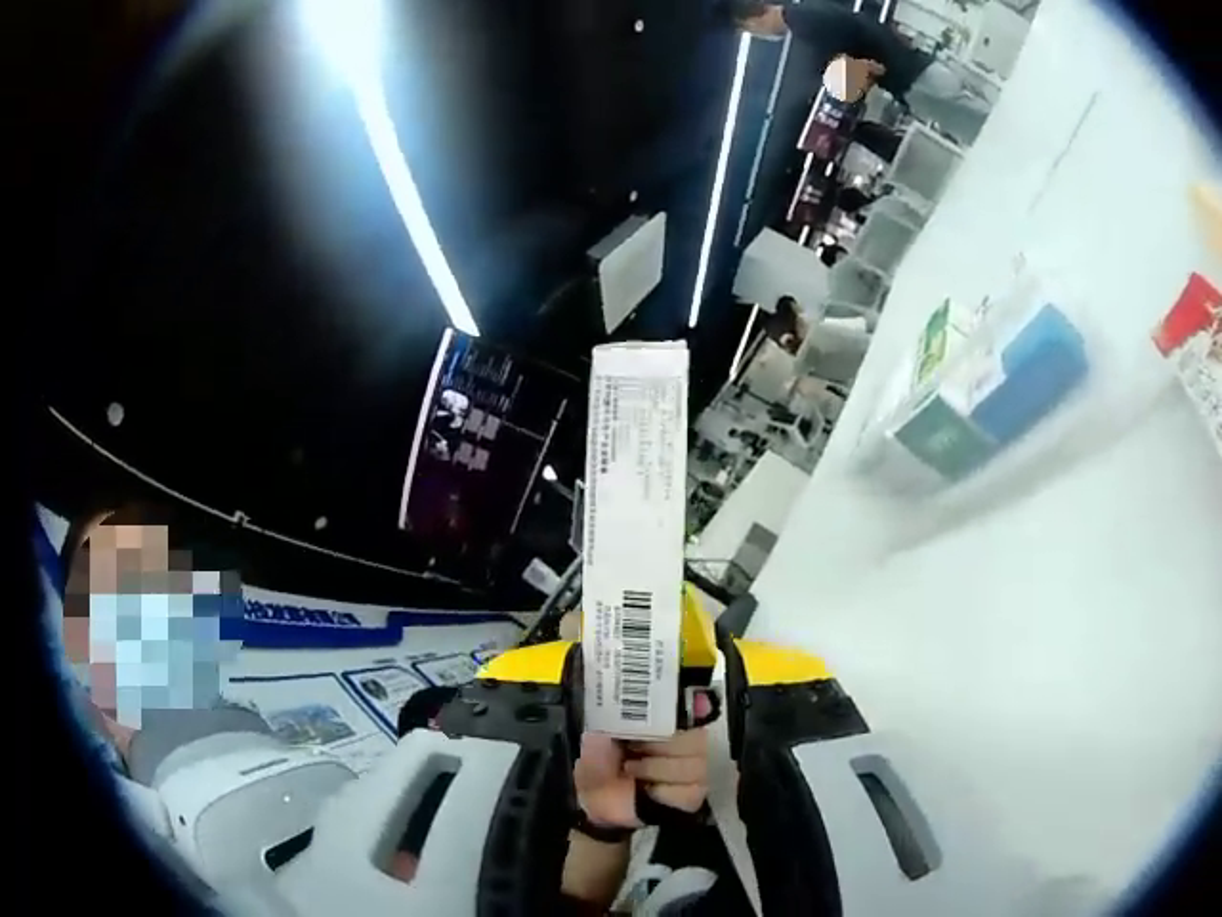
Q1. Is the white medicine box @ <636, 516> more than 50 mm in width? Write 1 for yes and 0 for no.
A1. 0

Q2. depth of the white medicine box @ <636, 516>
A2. It's 10.5 cm away.

